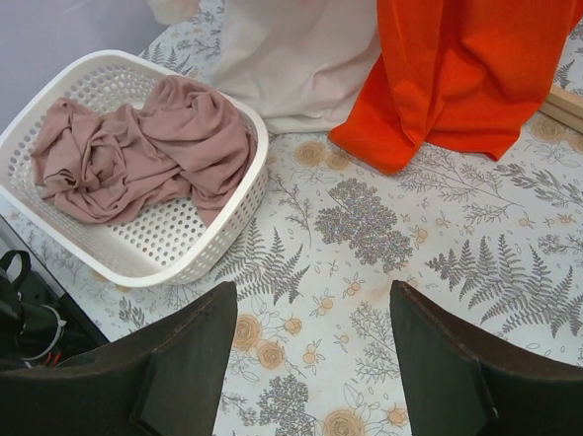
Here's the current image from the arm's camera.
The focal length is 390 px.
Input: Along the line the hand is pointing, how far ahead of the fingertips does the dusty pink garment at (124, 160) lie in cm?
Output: 31.8 cm
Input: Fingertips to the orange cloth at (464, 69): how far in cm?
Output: 37.7 cm
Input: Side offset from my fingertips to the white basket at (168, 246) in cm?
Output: Left by 18.7 cm
